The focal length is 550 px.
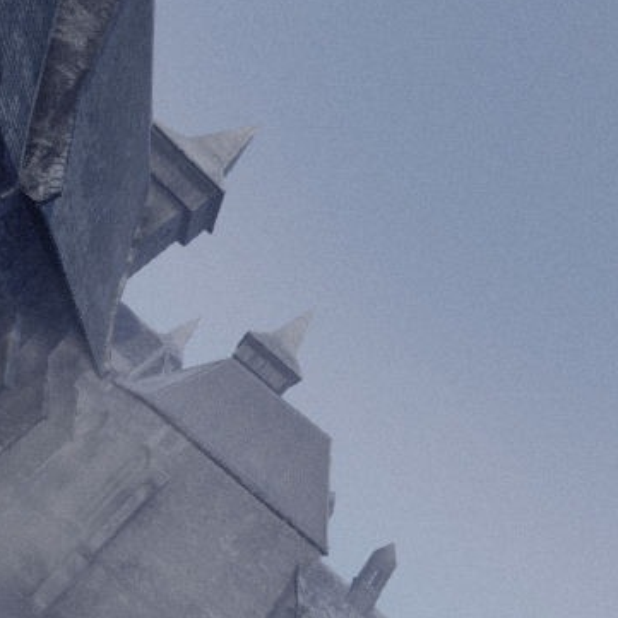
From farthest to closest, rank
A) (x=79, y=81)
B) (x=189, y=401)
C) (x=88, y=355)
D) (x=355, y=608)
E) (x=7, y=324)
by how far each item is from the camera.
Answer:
(x=355, y=608) > (x=189, y=401) > (x=88, y=355) > (x=7, y=324) > (x=79, y=81)

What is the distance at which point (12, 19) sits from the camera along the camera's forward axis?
25.5 ft

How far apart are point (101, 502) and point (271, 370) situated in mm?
13117

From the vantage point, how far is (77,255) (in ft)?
42.4

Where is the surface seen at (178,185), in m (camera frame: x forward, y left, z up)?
(23.36, 5.21, 5.15)

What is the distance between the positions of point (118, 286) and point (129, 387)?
5984 millimetres

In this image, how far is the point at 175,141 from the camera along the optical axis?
23.7 meters

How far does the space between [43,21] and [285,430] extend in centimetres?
2112

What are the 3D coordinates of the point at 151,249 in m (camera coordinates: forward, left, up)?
(24.45, 6.55, 2.63)

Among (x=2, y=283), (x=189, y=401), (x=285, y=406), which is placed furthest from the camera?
(x=285, y=406)

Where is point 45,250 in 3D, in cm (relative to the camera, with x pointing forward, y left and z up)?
(1108, 490, 114)

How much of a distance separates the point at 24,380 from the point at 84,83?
365 inches

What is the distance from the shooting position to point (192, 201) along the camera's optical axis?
2332 centimetres

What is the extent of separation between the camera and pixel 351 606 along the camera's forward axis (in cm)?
3851

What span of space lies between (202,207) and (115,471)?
452 inches

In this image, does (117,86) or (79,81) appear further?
(117,86)

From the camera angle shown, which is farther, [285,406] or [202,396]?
[285,406]

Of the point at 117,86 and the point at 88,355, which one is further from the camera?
the point at 88,355

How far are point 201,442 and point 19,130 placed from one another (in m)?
17.7

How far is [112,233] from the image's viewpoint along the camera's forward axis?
17.6m

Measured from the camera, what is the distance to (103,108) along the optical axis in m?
12.4

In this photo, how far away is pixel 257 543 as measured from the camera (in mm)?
23044

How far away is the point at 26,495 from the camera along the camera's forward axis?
21.8 metres
